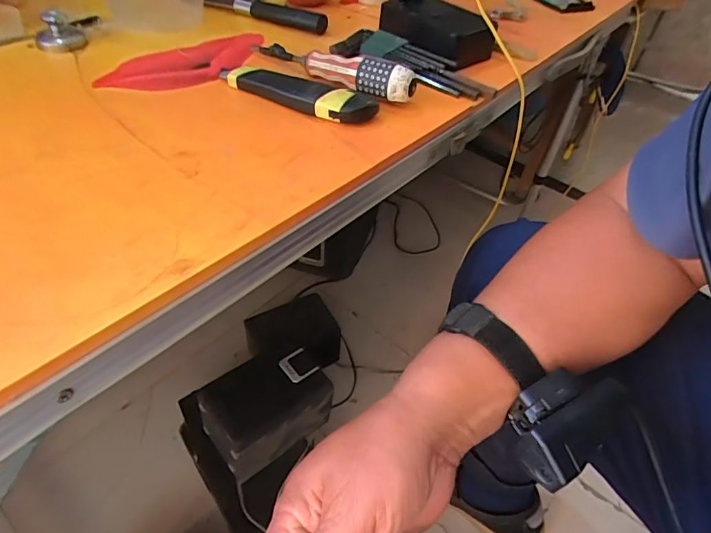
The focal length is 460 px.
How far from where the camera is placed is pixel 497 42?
506 millimetres

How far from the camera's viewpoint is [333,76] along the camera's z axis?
430 millimetres

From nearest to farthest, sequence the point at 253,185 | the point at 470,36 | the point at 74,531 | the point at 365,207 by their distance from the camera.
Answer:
the point at 253,185 < the point at 365,207 < the point at 470,36 < the point at 74,531

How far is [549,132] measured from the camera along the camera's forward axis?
35.73 inches

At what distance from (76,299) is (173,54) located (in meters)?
0.319

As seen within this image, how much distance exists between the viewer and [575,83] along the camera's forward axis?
0.812m

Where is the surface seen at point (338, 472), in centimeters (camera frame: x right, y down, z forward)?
(-0.9, 10.4, 23.0)

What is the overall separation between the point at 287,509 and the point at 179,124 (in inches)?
11.64

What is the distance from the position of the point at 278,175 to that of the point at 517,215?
90.3 cm

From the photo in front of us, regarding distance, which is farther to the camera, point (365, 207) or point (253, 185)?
point (365, 207)

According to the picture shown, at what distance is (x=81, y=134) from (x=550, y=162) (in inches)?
35.92

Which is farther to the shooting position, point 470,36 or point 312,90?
point 470,36

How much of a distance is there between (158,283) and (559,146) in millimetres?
901

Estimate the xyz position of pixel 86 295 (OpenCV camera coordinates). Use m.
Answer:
(-0.142, 0.015, 0.240)

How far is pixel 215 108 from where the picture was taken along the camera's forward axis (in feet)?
1.302

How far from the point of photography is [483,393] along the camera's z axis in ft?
0.852

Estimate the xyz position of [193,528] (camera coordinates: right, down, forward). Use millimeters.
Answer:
(-224, 362, 629)

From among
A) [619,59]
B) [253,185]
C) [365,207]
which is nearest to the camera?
[253,185]

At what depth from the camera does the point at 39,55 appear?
44.4 cm

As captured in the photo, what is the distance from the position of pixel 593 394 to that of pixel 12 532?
28.61 inches

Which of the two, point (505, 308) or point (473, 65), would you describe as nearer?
point (505, 308)

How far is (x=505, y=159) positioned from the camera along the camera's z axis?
4.351 ft

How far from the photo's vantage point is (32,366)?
208 millimetres
